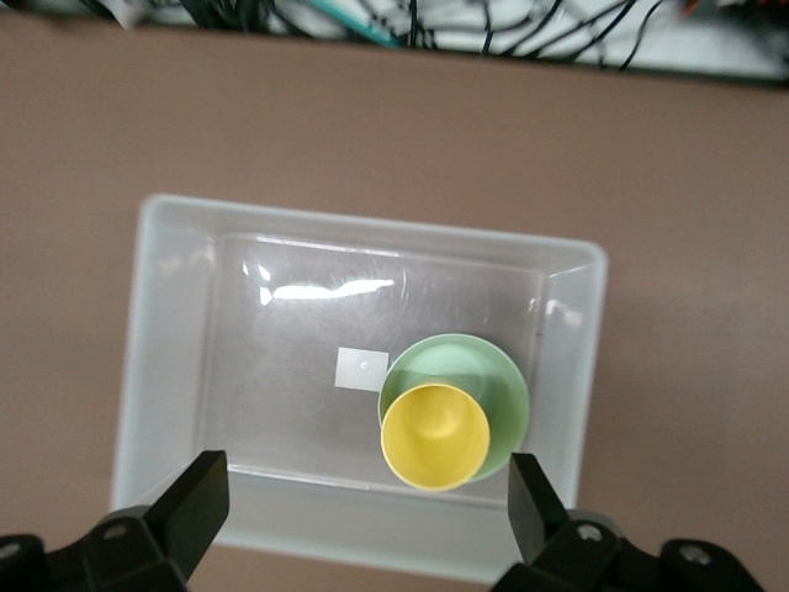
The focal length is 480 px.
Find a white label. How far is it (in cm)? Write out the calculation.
Position in the image: (363, 368)
Opposite edges: (337, 367), (384, 372)
Size in the image = √((384 - 337)² + (372 - 367)²) = 47 px
True size ≈ 4.3 cm
Distance from the camera = focal length · true size / size in the image = 480 · 4.3 / 47 = 43.9 cm
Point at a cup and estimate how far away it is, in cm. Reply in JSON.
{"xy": [434, 434], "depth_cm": 37.4}
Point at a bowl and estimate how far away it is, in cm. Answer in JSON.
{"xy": [499, 382], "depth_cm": 40.5}
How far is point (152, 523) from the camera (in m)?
0.114
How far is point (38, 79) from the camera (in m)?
0.431
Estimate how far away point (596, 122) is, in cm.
41.3
